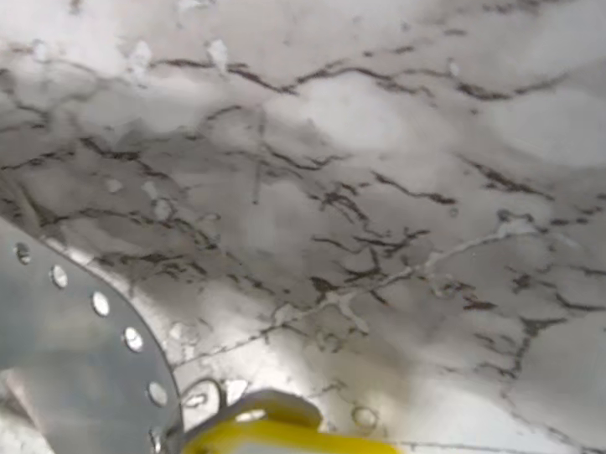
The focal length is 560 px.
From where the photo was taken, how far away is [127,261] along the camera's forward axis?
0.444 feet

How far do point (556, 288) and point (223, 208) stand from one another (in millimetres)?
68

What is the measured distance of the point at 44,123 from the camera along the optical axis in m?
0.131

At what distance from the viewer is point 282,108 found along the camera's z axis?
0.405ft

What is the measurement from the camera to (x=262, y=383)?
137 millimetres

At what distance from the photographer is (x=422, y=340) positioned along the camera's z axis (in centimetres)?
13.0

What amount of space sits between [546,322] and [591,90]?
42 mm

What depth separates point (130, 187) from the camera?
0.131 metres

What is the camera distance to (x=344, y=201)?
0.412 feet

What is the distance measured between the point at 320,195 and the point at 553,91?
0.150 ft

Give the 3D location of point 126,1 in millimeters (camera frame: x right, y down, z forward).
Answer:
(-41, -49, 122)

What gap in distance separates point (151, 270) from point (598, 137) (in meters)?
0.095

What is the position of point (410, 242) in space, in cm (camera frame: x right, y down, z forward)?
(2.0, 0.3, 12.6)

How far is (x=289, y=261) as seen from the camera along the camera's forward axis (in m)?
0.130

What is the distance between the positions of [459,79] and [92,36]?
0.263 ft

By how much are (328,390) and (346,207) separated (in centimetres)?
4.1

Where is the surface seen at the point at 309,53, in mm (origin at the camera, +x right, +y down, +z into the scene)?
(0, -34, 120)

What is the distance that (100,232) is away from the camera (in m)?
0.135
